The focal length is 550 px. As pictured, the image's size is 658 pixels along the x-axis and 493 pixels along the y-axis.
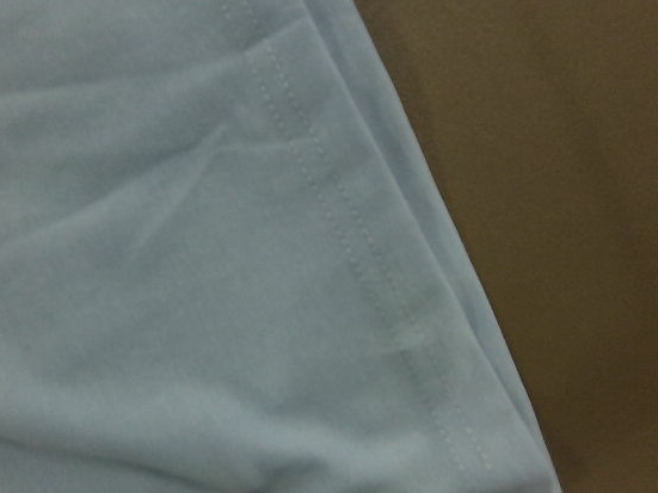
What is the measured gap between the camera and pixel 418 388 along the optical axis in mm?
150

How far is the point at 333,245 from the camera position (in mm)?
150

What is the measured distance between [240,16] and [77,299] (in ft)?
0.29

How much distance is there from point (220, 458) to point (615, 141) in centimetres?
13.6

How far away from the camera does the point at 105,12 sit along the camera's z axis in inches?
5.77

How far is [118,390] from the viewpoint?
0.481ft

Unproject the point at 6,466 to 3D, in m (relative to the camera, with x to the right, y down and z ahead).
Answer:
(-0.085, 0.058, 0.147)

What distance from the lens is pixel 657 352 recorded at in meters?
0.15

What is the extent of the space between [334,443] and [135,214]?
3.19 inches

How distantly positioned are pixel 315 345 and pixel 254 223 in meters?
0.04

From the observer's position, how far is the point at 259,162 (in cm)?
15.0

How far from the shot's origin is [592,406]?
0.497 feet

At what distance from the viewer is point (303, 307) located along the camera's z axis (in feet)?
0.49

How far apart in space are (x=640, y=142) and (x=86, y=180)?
15.1 centimetres

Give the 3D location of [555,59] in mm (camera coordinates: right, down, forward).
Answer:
(62, -51, 150)

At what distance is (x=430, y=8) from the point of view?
150mm

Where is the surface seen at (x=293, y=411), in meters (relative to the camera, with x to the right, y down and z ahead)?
(-0.010, 0.044, 0.148)

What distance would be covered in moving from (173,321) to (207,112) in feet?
0.19
